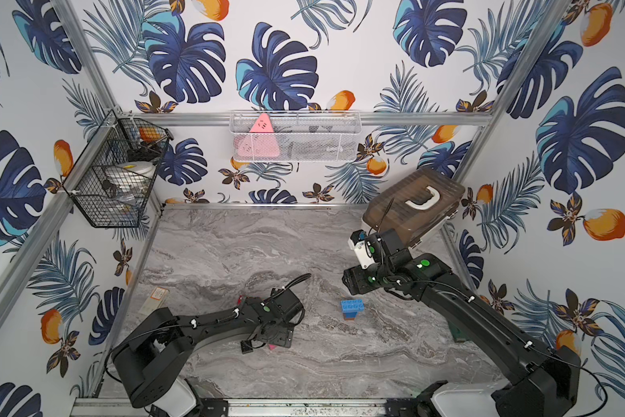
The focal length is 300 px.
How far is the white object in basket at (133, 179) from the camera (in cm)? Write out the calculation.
True span ≈ 11.0 cm
Edge pixels: (113, 179), (153, 179)
Span in the image = 153 - 113 = 40 px
Distance = focal length × true span / span in the image = 300 × 11.0 / 40 = 82.5 cm
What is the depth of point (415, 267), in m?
0.547
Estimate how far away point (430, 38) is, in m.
0.794
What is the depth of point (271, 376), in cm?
82.8
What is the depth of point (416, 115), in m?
0.965
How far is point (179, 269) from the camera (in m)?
1.052
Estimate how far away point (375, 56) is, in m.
0.830
